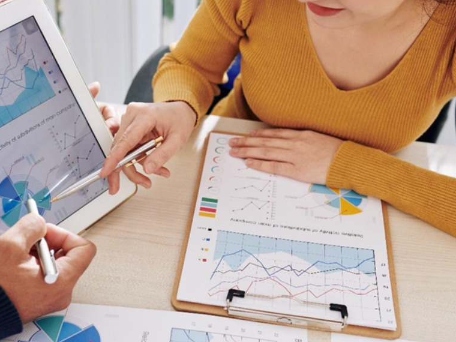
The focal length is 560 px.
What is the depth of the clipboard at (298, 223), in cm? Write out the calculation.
Edge pixels: (171, 298), (401, 330)
Real size ≈ 29.0 cm
Size in the image = sqrt((401 - 171)^2 + (330 - 298)^2) = 232 px
Distance = focal length * real size / size in the image = 560 * 29.0 / 232 = 70.0 cm
